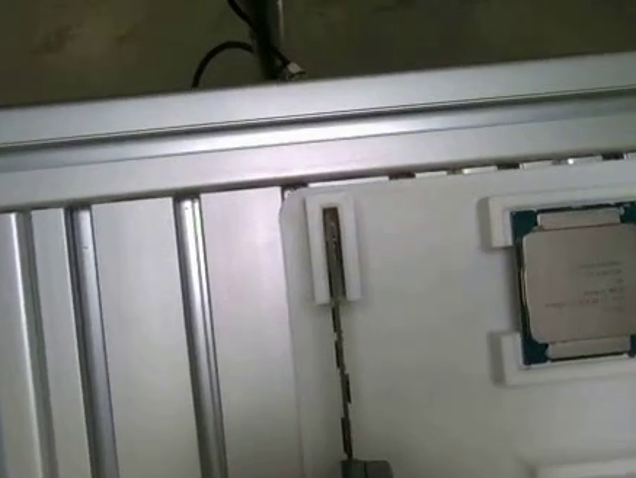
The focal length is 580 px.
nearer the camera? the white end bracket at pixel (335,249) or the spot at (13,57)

the white end bracket at pixel (335,249)

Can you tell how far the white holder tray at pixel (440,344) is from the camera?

20.1 cm

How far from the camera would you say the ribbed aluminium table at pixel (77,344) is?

20.6 cm

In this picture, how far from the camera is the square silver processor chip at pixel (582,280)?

19.0 cm

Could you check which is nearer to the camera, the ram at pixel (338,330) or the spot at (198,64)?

the ram at pixel (338,330)

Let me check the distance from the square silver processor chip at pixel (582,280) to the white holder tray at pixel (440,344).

5.2 cm

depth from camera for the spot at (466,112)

21.5 cm

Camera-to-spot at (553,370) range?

19.3 cm

